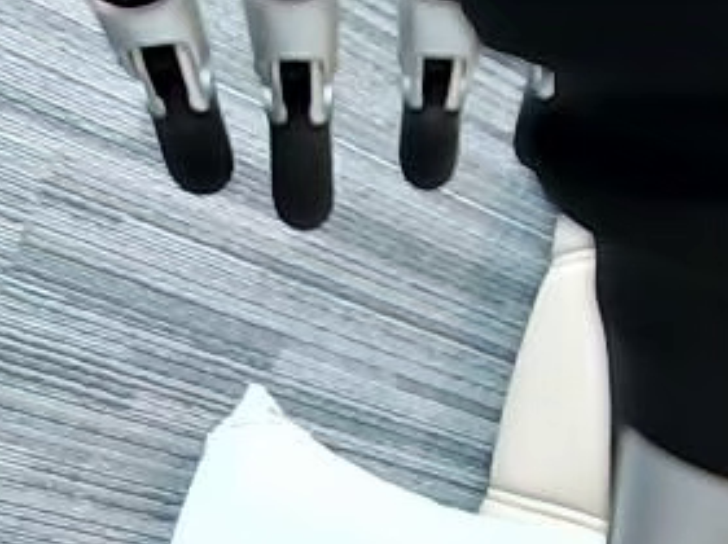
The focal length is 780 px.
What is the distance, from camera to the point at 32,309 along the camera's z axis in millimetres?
568

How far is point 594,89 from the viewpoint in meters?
0.063

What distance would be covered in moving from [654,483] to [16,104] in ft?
1.963

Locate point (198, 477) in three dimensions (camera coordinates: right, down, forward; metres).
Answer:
(-0.125, 0.155, 0.577)

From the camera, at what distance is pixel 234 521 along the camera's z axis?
499 millimetres

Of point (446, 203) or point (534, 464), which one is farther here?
point (446, 203)

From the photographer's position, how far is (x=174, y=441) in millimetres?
591

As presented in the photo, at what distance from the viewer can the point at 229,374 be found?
61.2 cm

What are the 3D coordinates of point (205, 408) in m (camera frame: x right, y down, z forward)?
(-0.123, 0.107, 0.602)

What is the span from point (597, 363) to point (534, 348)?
0.316 ft

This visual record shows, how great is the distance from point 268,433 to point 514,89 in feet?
1.304

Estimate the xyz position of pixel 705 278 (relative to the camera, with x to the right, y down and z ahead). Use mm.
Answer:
(27, 1, 61)

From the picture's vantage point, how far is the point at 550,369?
1.942ft

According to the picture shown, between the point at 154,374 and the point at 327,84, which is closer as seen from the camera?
the point at 327,84

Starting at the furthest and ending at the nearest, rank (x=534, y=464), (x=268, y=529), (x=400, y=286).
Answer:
(x=400, y=286)
(x=534, y=464)
(x=268, y=529)

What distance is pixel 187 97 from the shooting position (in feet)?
0.522

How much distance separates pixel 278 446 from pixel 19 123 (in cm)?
30.0

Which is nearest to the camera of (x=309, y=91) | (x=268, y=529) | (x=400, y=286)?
(x=309, y=91)

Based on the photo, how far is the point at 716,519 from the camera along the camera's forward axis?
0.070m

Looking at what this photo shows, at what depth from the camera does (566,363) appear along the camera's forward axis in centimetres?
57.5

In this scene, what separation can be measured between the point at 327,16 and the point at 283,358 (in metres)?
0.489

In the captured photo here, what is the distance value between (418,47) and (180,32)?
0.044 metres
